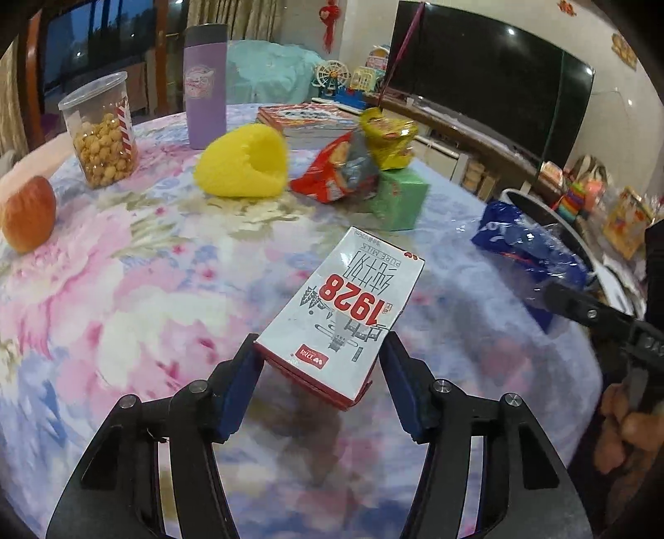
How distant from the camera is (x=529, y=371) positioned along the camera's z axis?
138 mm

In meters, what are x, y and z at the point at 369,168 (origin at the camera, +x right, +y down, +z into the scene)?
(0.042, -0.088, 0.201)

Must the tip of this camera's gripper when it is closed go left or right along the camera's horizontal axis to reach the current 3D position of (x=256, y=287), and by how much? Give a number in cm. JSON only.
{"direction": "left", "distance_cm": 4.1}

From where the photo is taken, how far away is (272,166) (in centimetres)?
21.8

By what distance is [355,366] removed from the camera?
0.304 feet

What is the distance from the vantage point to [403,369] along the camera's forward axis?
84 mm

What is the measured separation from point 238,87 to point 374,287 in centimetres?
189.2

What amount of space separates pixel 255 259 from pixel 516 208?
0.190 m

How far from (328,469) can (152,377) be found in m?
0.106

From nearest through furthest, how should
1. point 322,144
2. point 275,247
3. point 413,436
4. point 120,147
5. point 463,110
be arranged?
1. point 413,436
2. point 275,247
3. point 120,147
4. point 322,144
5. point 463,110

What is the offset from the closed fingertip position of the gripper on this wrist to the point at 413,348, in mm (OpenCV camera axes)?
(59, 13, 17)

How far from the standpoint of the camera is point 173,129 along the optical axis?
15.01 inches

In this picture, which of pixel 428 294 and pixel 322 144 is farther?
pixel 322 144

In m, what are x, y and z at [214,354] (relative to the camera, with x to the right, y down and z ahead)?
(-0.059, 0.046, 0.131)

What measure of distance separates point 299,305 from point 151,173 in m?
0.296

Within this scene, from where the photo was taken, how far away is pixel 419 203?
0.682 ft

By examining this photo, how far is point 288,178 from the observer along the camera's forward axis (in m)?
0.265

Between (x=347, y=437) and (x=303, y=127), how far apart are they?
0.367 metres

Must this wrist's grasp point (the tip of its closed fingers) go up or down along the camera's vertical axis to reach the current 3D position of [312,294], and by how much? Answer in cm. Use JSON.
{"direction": "up", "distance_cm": 2.5}

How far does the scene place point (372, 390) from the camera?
12.9 cm

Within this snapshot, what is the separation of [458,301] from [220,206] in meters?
0.216

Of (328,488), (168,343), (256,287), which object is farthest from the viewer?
(256,287)

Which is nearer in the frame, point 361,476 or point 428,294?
point 361,476

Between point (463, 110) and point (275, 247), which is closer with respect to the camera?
point (275, 247)

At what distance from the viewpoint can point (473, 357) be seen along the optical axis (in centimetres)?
14.5

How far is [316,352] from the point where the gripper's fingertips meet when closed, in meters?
0.034

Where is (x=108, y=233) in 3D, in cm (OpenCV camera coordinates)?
(-20.1, -3.7, 18.0)
